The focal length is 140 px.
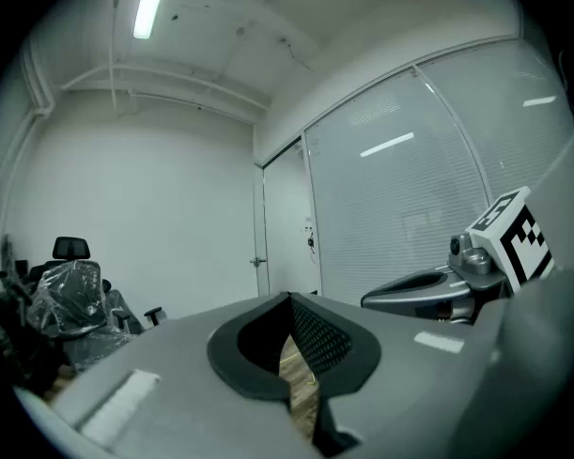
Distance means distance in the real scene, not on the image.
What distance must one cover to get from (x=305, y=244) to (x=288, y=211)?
42.6 cm

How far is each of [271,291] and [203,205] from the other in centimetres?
143.3

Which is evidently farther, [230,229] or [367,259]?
[230,229]

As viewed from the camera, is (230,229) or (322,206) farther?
(230,229)

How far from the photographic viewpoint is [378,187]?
834mm

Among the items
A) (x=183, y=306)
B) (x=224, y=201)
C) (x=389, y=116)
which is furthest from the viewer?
(x=224, y=201)

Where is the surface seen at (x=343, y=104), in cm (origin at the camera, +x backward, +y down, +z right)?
(-95.9, -111.0, 49.8)

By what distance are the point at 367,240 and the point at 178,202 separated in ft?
6.428

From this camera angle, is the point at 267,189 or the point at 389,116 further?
the point at 267,189

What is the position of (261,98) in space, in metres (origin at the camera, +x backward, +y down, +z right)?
(-1.745, -2.090, -0.407)

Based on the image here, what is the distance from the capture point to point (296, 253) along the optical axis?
1.481 m

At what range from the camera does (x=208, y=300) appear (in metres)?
1.490

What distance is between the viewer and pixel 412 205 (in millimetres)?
674

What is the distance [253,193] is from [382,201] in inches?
68.42

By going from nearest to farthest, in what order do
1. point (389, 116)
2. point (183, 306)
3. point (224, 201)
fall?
point (389, 116) < point (183, 306) < point (224, 201)

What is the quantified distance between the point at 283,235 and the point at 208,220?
964 millimetres

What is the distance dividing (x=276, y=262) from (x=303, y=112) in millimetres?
1796

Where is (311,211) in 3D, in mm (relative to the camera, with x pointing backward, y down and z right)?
(-1243, -160, 218)

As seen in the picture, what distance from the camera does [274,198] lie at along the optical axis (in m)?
1.750

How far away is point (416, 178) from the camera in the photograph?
64.3 cm

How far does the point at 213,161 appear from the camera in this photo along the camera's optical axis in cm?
175.9

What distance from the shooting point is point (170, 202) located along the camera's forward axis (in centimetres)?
136.2

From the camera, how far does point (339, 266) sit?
105.4cm
